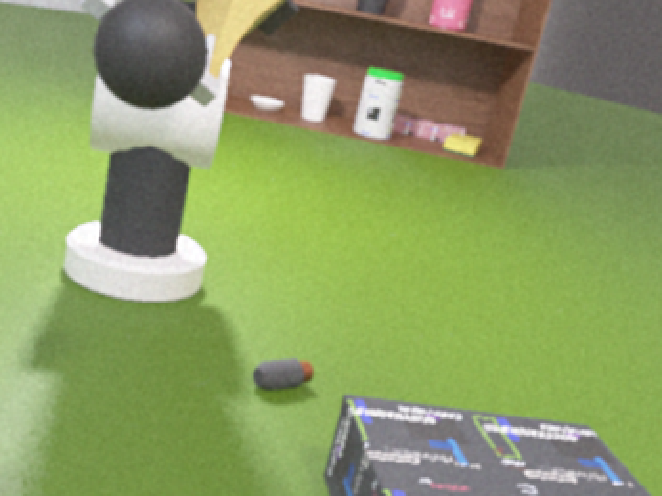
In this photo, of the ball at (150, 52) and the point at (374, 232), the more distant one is the point at (374, 232).
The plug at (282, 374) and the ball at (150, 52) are 39.5 centimetres apart.
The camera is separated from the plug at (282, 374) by 64.5 centimetres.
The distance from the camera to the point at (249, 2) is 36.6 centimetres.
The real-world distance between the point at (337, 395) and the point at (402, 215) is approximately 65.8 centimetres.
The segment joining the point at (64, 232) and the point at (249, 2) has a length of 59.0 centimetres.
